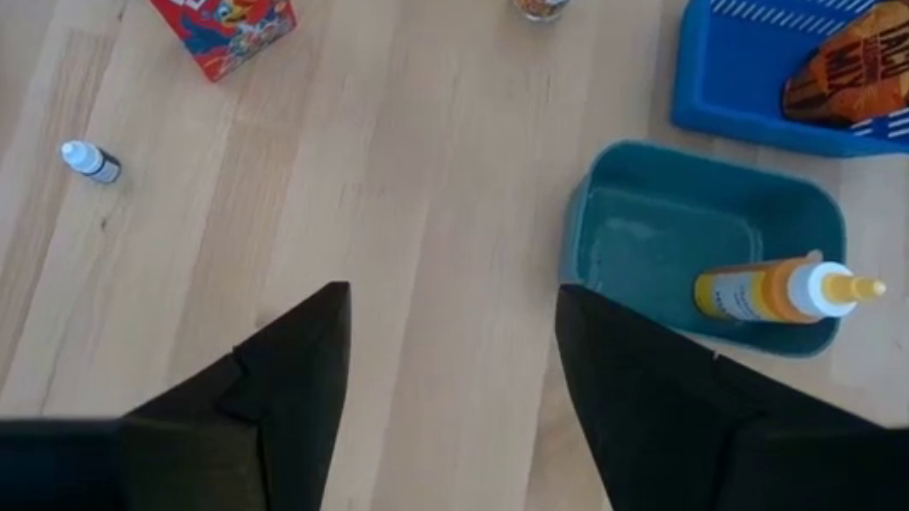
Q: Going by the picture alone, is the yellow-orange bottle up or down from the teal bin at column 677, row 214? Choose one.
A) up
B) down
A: B
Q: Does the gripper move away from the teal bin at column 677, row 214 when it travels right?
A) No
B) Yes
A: A
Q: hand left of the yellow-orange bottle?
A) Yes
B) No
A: A
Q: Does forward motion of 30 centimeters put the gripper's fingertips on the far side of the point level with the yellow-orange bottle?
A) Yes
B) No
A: A
